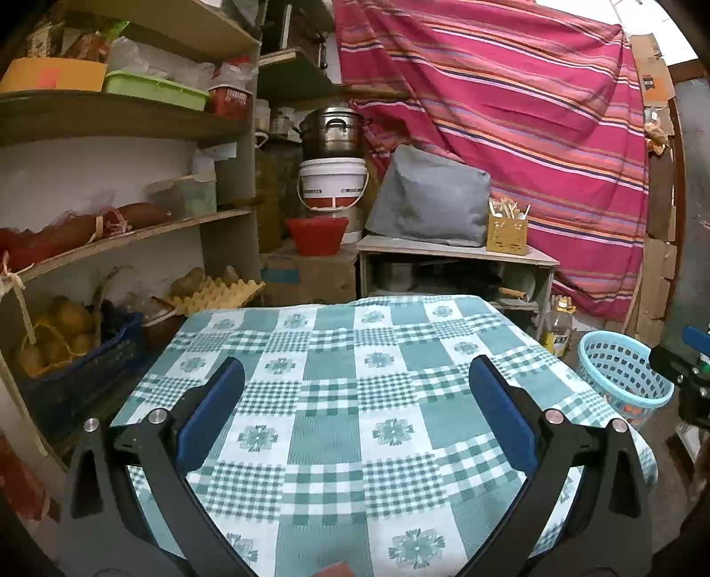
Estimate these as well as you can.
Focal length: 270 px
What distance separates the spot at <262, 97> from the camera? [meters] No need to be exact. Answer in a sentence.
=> The distance between the lens and the spot at <262, 97> is 1.04 meters.
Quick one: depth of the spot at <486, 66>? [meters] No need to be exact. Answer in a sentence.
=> Looking through the camera, the spot at <486, 66> is about 0.88 meters away.
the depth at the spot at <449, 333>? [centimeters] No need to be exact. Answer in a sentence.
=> From where the picture was taken, the spot at <449, 333> is about 50 centimeters away.
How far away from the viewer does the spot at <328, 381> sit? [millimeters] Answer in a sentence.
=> From the viewpoint of this photo, the spot at <328, 381> is 378 millimeters away.
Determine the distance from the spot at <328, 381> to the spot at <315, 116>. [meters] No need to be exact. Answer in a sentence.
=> The Euclidean distance from the spot at <328, 381> to the spot at <315, 116> measures 1.04 meters.
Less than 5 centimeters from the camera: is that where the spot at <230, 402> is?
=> No.
